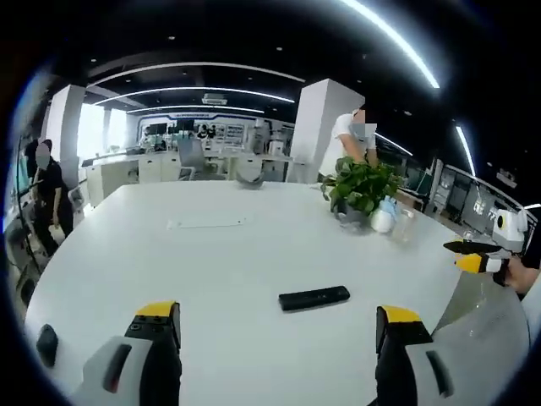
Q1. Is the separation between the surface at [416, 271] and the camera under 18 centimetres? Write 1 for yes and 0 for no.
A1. 0

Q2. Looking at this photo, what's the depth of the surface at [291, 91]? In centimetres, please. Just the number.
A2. 367.8

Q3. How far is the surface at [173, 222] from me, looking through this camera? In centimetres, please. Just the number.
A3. 52.4

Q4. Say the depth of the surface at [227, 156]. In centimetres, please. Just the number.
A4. 261.3

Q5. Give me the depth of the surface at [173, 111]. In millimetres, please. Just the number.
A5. 4059

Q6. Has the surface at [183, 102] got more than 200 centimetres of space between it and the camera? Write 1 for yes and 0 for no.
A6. 1

